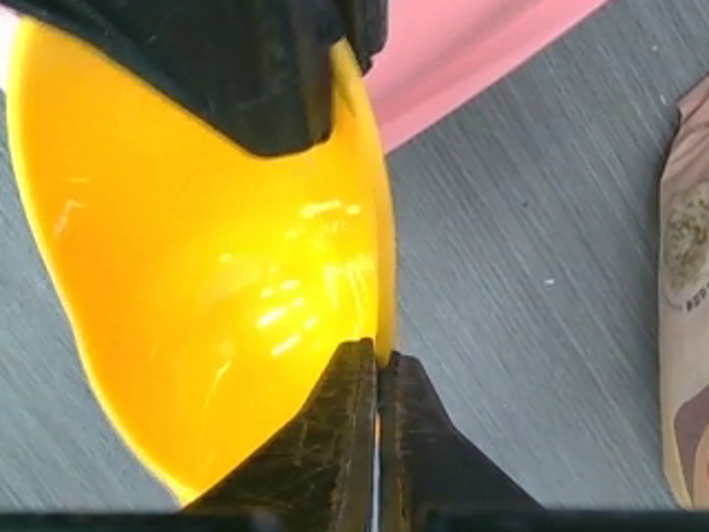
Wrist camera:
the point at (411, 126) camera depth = 280 millimetres
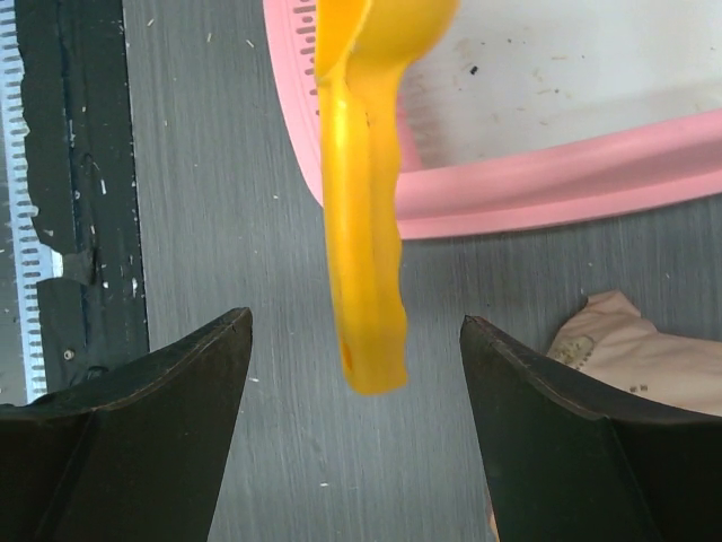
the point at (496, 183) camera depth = 243 millimetres
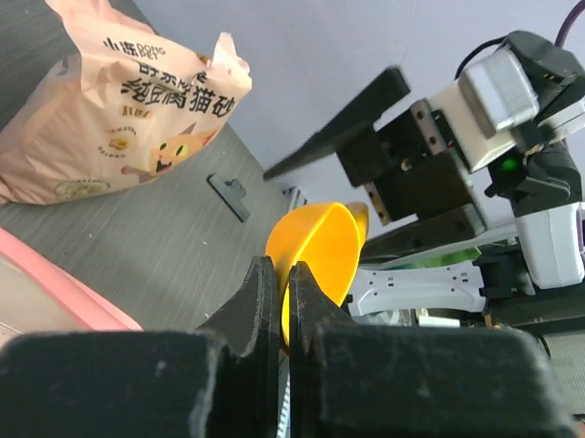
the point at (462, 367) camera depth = 32 millimetres
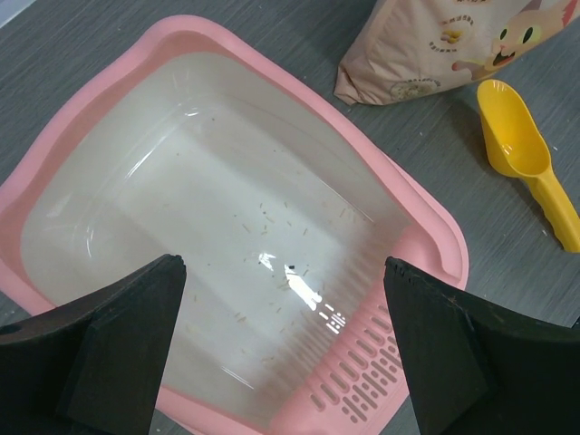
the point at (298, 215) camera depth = 395 millimetres
